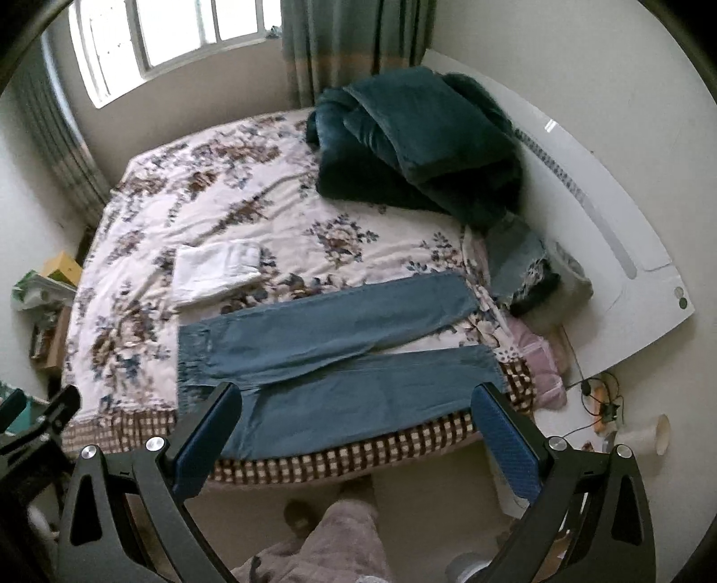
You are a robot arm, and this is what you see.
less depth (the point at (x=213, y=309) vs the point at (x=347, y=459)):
point at (x=347, y=459)
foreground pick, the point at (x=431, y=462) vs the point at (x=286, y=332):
point at (x=286, y=332)
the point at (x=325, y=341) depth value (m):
0.695
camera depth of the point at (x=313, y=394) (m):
0.636
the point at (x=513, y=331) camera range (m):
0.749
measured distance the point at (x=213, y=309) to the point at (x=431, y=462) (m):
1.004
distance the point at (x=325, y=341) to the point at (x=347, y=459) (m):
0.300
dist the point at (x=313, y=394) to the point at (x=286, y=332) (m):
0.177
